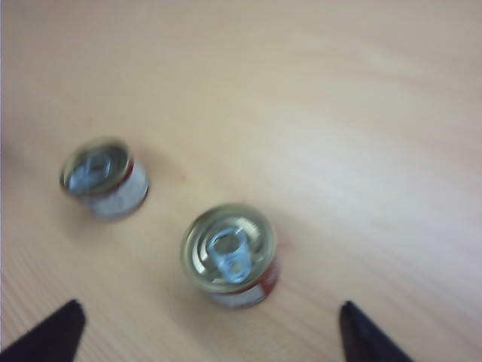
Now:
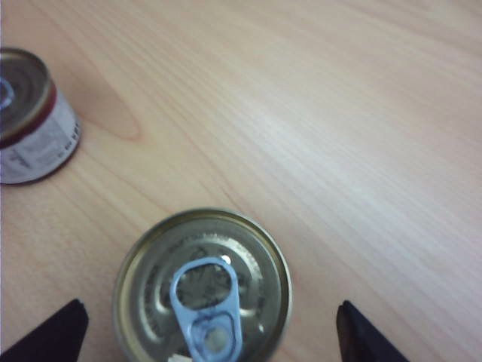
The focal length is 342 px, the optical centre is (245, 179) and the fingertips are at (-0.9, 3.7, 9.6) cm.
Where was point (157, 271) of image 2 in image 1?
[202, 239]
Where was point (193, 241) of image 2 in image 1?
[220, 222]
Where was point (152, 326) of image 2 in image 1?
[202, 265]
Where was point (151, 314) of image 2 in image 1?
[201, 260]
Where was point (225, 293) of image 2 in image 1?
[240, 245]
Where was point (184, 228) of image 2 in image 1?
[214, 216]
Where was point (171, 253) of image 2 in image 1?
[209, 229]
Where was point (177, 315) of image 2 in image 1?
[215, 258]
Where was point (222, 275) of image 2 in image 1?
[237, 237]
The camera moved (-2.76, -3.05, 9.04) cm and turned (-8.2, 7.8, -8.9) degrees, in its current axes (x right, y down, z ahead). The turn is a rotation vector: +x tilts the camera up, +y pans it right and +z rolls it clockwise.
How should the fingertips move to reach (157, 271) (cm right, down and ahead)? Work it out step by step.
Match in image 1: (202, 239)
Lens distortion: small
With the camera's turn undone = (202, 239) rotated by (8.2, -7.8, 8.9) degrees = (149, 179)
Shift in y = 179 - 271 = -92 px
Pixels from centre = 179 - 179 = 0 px
Depth = (focal length * move down - pixels from centre * move ahead) / shift = (342 * (-3.05) - 0 * 9.04) / (-92) = (-1043.1 - 0) / (-92) = -1043.1 / (-92) = 11.3 cm
Right of the camera = (x - centre x) * depth / focal length = (157 - 245) * 11.3 / 342 = -2.9 cm
Down from the camera = (y - centre y) * depth / focal length = (271 - 179) * 11.3 / 342 = 3.0 cm
Offset = (right, down, depth) - fingertips = (-2.9, 3.0, 11.3) - (-0.9, 3.7, 9.6) = (-2.0, -0.7, 1.7) cm
Between the fingers? no
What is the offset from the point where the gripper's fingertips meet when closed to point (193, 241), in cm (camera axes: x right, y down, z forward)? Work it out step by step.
Match in image 1: (220, 222)
Lens distortion: small
With the camera's turn undone = (220, 222) rotated by (8.2, -7.8, 8.9) degrees = (170, 165)
Shift in y = 165 - 241 = -76 px
Pixels from centre = 165 - 179 = -14 px
Depth = (focal length * move down - pixels from centre * move ahead) / shift = (342 * (-3.05) - (-14) * 9.04) / (-76) = (-1043.1 - (-126.56)) / (-76) = -916.54 / (-76) = 12.1 cm
Right of the camera = (x - centre x) * depth / focal length = (193 - 245) * 12.1 / 342 = -1.8 cm
Down from the camera = (y - centre y) * depth / focal length = (241 - 179) * 12.1 / 342 = 2.2 cm
Offset = (right, down, depth) - fingertips = (-1.8, 2.2, 12.1) - (-0.9, 3.7, 9.6) = (-0.9, -1.5, 2.5) cm
Between the fingers? no
